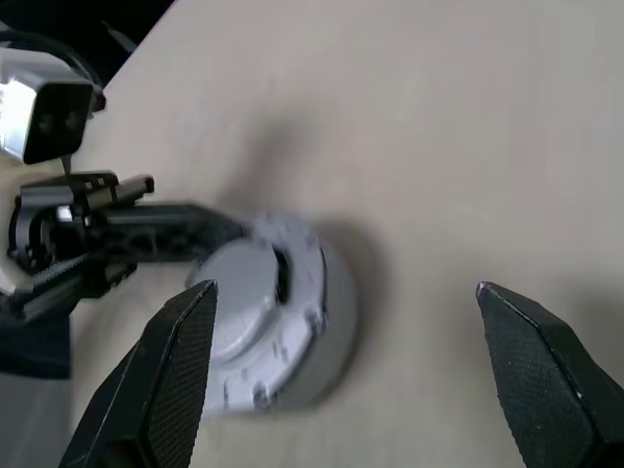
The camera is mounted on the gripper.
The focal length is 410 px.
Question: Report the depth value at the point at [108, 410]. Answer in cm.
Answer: 6.3

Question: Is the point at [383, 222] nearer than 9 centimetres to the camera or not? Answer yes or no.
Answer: No

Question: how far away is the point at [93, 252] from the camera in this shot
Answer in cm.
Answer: 19.1

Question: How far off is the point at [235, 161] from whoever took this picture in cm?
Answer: 28.2

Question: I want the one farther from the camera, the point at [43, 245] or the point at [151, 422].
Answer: point at [43, 245]

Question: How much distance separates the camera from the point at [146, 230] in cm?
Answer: 18.8

